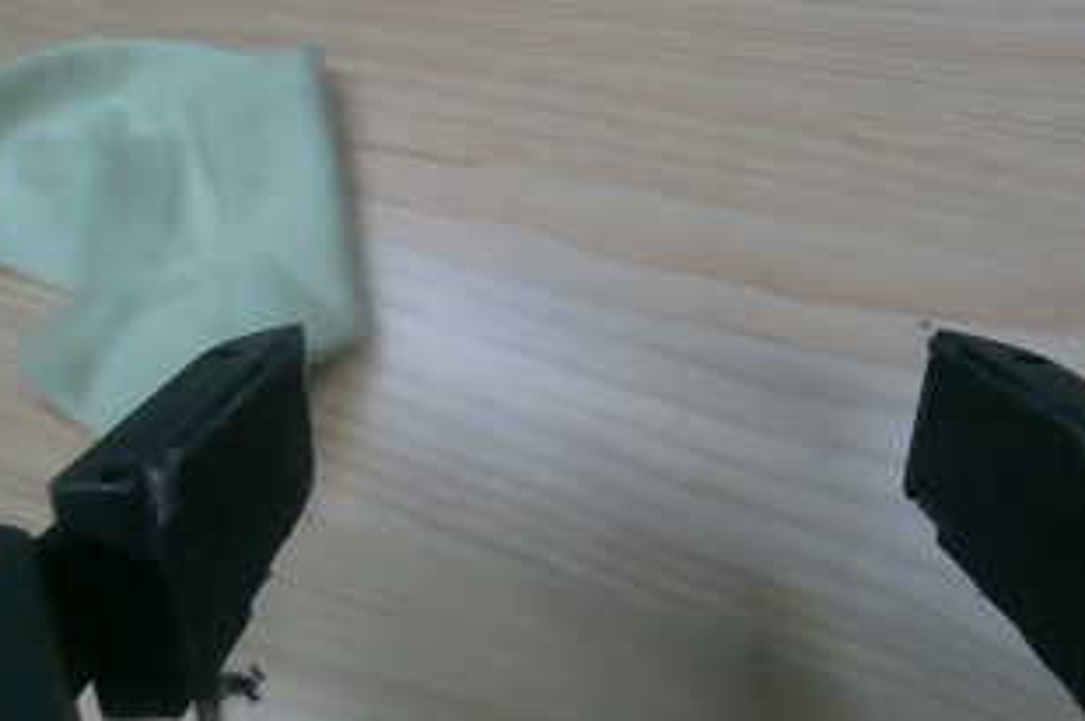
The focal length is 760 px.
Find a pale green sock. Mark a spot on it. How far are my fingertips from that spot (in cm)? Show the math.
Where the fingertips would meet: pixel (594, 379), depth ≈ 11.2 cm
Pale green sock: pixel (131, 159), depth ≈ 20.0 cm
Forward = object depth - fingertip depth = 20.0 - 11.2 = 8.8 cm
Right of the fingertips ≈ -11.5 cm
Down from the fingertips ≈ -5.3 cm
Total distance = sqrt(forward^2 + right^2 + down^2) = sqrt(8.8^2 + (-11.5)^2 + (-5.3)^2) = 15.4 cm
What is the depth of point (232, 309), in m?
0.170
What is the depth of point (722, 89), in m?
0.186
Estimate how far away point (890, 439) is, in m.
0.136
